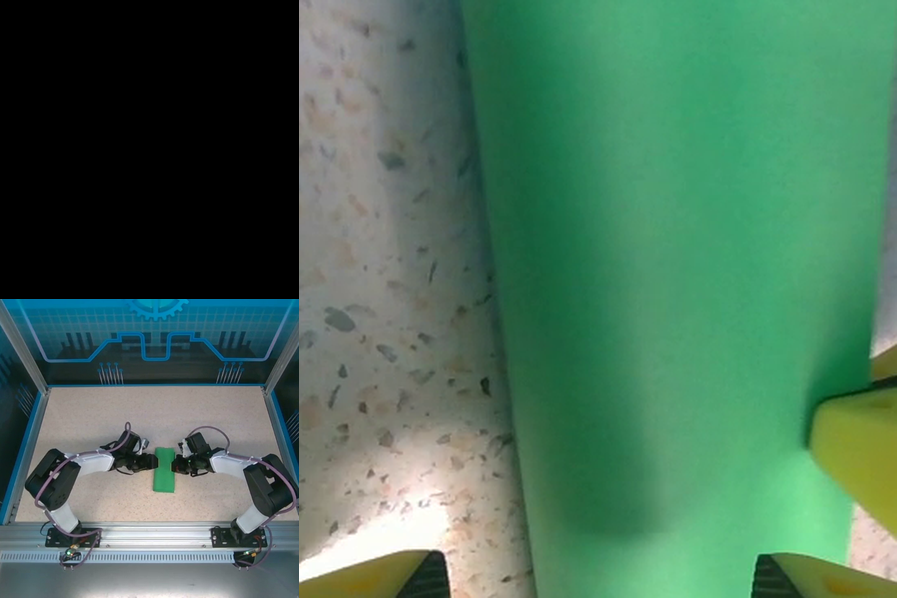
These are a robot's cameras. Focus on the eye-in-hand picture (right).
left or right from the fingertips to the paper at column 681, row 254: right
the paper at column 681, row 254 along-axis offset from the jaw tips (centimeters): 3.4
